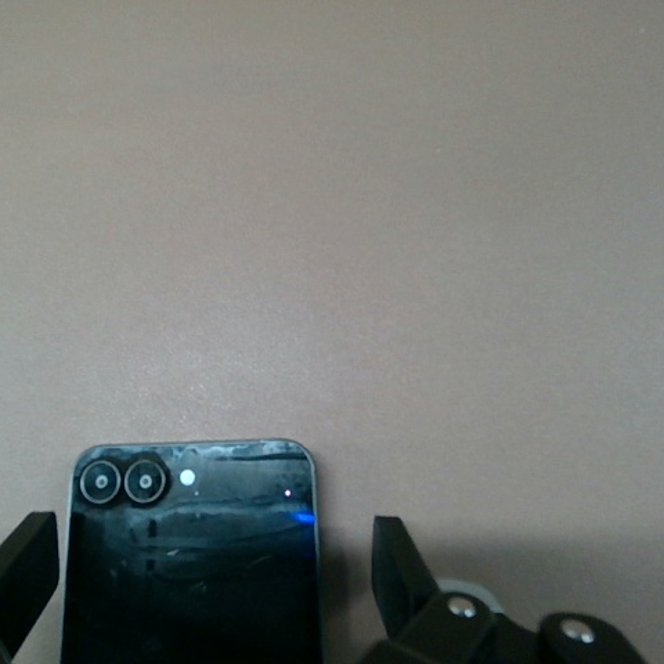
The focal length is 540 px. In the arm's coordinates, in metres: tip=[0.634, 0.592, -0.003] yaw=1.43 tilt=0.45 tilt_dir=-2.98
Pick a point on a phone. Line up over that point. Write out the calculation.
Phone: pixel (194, 542)
Spot straight below the gripper: (220, 528)
Error right in the image ≈ -0.004 m
Error up in the image ≈ -0.004 m
Image right, in the arm's axes = (cos(yaw), sin(yaw)) = (cos(1.43), sin(1.43)) = (0.140, 0.990)
Image up, in the arm's axes = (-sin(yaw), cos(yaw)) = (-0.990, 0.140)
Move = error right · image right + error up · image up = -0.004 · (0.140, 0.990) + (-0.004) · (-0.990, 0.140) = (0.003, -0.005) m
New position = tip + move = (0.634, 0.592) + (0.003, -0.005) = (0.637, 0.587) m
Distance to move = √(0.003² + (-0.005)²) = 0.006 m
Lined up before the move (within 0.02 m)? 0.006 < 0.02, so yes
